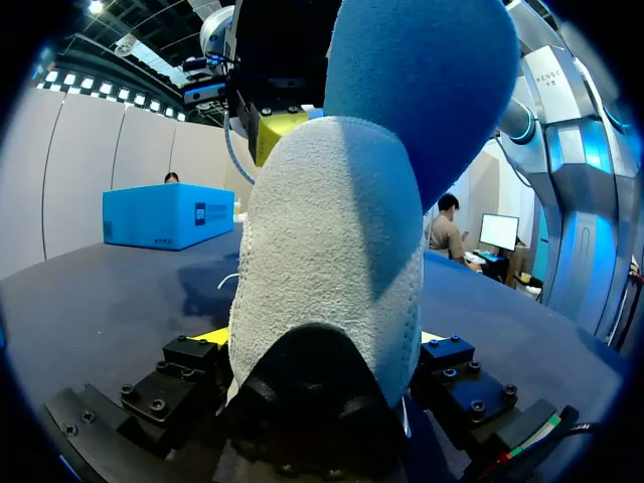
Checking the point at [186, 185] against the point at [473, 167], the one with less depth is the point at [186, 185].
The estimated depth of the point at [190, 275] from the camera is twenty-six centimetres.
The z-distance from the camera to the point at [488, 182] is two hundred eight centimetres.
In camera coordinates, the point at [213, 165] has a depth of two hundred thirty-seven centimetres.
From where the picture was taken, the point at [468, 200] is about two hundred six centimetres away.
In camera coordinates, the point at [166, 329] has a depth of thirteen centimetres.
